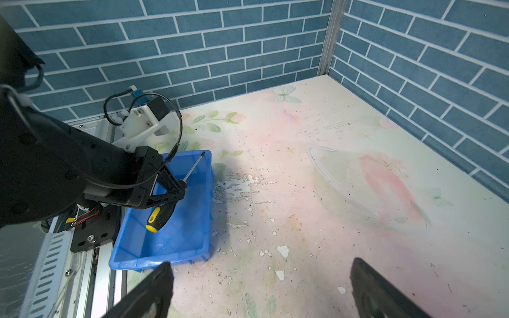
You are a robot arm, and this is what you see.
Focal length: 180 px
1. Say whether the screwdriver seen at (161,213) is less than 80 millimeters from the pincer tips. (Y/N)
N
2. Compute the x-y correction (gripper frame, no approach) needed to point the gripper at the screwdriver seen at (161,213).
left: 129 millimeters, down: 79 millimeters
